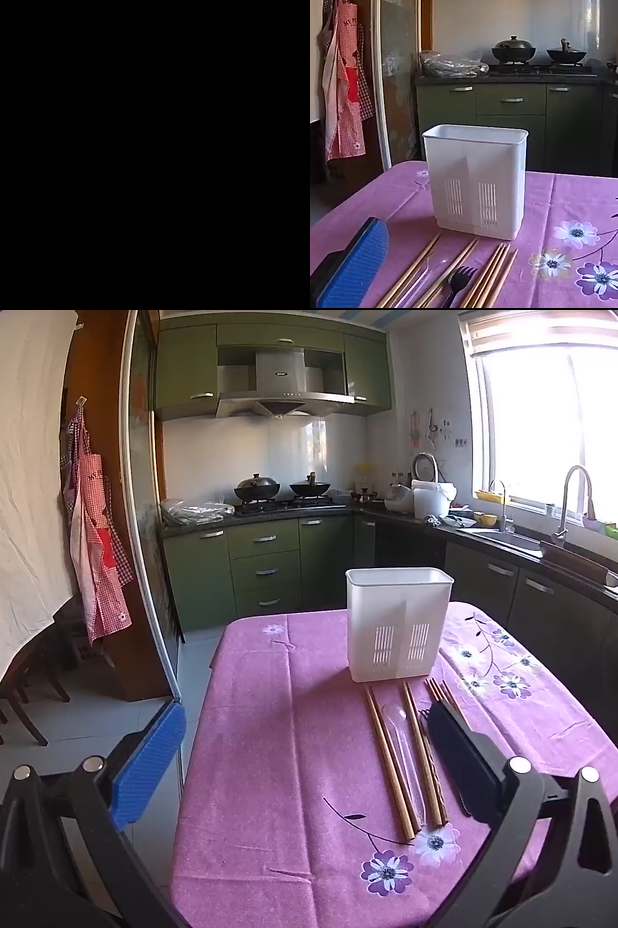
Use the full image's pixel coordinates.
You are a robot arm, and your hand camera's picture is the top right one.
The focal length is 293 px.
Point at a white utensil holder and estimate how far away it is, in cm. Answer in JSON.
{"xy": [476, 179], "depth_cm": 40.0}
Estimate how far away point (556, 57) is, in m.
2.090
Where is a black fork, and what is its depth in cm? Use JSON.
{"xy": [443, 307], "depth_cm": 29.3}
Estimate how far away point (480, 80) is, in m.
1.889
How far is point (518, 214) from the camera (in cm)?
42.4
